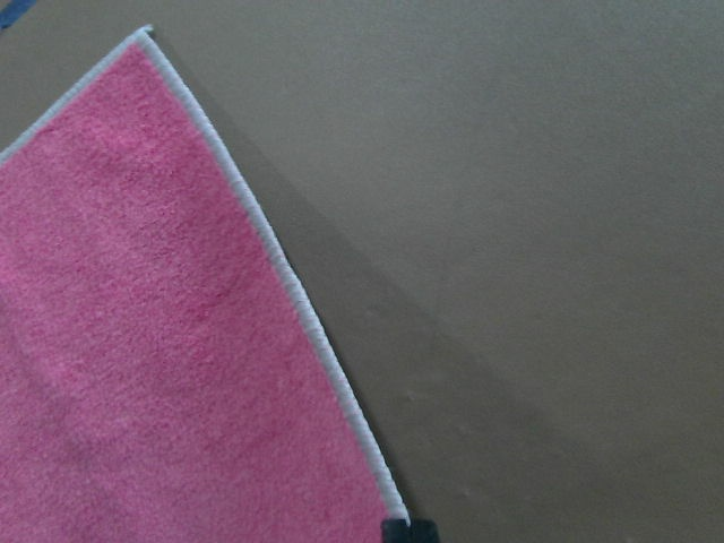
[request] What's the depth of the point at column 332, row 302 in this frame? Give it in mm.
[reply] Roughly 209 mm.
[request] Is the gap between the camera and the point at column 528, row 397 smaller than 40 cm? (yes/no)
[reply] Yes
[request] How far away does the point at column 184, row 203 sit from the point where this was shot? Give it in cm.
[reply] About 22.3 cm.
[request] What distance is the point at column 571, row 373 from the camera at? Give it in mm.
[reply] The point at column 571, row 373 sits about 188 mm away.
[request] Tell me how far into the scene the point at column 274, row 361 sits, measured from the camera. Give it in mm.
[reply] Depth: 209 mm.
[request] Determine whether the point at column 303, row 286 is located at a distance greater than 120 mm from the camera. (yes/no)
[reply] Yes
